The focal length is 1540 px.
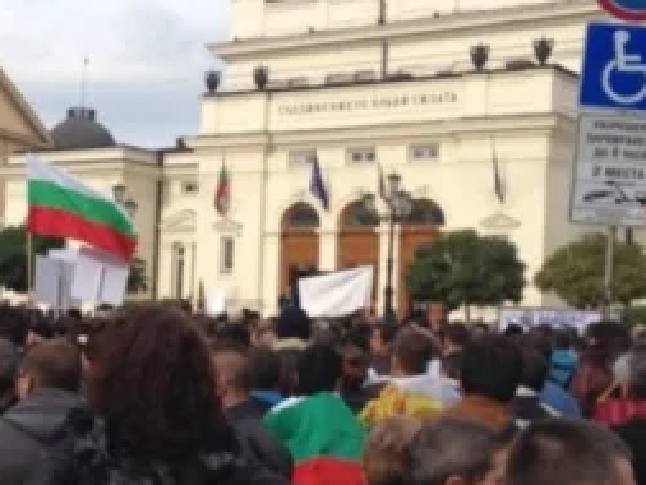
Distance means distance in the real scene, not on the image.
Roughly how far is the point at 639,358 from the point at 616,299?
115ft

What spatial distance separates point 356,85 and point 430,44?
6.76 metres

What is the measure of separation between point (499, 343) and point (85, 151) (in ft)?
191

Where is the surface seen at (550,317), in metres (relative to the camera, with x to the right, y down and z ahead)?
(4.11, 1.38, 28.76)

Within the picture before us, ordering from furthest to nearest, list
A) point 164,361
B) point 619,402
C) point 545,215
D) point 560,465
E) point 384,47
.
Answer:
point 384,47 > point 545,215 > point 619,402 > point 164,361 > point 560,465

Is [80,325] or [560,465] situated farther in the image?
[80,325]

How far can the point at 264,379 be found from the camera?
26.6ft

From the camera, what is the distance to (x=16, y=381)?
6.35 meters

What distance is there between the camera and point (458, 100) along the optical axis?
53.0 m

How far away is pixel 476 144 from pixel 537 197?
2906 mm

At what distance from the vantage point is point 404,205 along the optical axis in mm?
51449

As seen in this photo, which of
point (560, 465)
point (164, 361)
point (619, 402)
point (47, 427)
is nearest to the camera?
point (560, 465)

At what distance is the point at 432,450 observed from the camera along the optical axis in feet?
14.9

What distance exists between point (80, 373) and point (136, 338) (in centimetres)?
158

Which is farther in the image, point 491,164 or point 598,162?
point 491,164

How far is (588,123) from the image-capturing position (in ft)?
29.3

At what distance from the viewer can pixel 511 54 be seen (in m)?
59.1

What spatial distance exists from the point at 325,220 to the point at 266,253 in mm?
2942

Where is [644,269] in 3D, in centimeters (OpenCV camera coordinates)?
(818, 70, 4076)

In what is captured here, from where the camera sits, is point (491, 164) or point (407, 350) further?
point (491, 164)

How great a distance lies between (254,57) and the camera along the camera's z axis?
6680cm

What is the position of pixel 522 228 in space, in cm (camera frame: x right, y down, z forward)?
(638, -44, 5097)

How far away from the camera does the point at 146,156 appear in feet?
207
